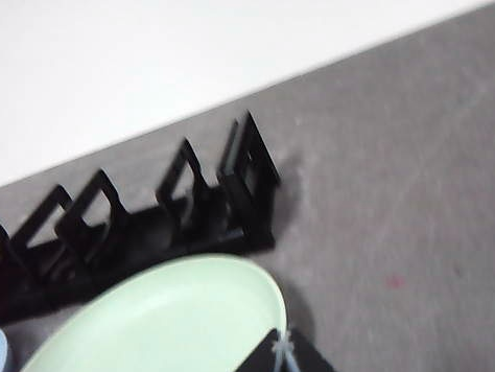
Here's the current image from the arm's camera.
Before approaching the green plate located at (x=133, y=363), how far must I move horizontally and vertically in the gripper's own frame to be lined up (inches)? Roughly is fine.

It's 4 inches to the left and 5 inches down.

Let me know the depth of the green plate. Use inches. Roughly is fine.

Its depth is about 13 inches.

